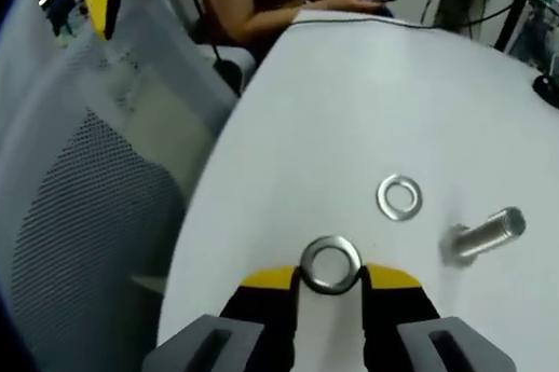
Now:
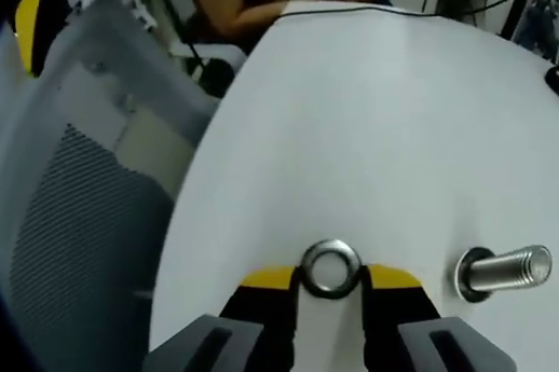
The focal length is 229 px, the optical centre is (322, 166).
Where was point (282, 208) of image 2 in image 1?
[299, 187]
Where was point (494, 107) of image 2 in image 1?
[482, 110]
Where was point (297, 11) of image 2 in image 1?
[307, 19]
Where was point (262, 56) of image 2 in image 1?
[275, 62]
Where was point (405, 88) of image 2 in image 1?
[403, 92]
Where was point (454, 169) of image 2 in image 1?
[445, 160]
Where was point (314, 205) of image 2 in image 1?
[327, 184]
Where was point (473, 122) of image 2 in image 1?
[462, 122]
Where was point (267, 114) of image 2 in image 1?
[284, 110]
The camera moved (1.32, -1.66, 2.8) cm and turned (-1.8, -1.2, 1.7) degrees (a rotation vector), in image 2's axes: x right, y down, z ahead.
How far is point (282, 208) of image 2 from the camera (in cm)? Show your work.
Match in image 1: (299, 187)
Lens distortion: small
With the camera's turn undone = (299, 187) rotated by (1.8, 1.2, -1.7) degrees = (304, 180)
Shift in y = 180 − 208 = -28 px
Pixels from centre = 180 − 166 = 14 px
Depth = (focal length × move down − pixels from centre × move ahead) / shift = (229 × (-1.66) − 14 × 2.8) / (-28) = (-380.14 − 39.2) / (-28) = -419.34 / (-28) = 15.0 cm
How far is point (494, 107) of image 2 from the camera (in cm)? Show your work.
Match in image 1: (482, 110)
Lens distortion: too large to triangulate
Estimated depth ≈ 18.0 cm
